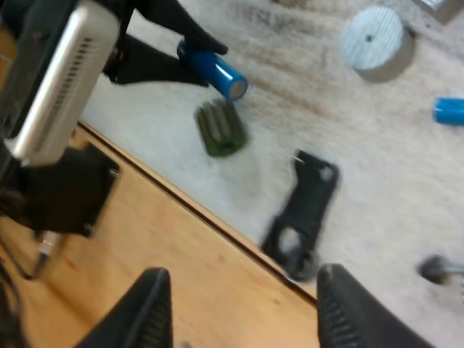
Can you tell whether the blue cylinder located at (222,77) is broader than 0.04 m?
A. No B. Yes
A
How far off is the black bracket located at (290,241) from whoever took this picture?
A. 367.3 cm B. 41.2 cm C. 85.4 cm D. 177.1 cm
B
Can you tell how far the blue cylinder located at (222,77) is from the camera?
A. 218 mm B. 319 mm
B
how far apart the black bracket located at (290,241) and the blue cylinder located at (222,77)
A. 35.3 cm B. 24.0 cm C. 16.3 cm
C
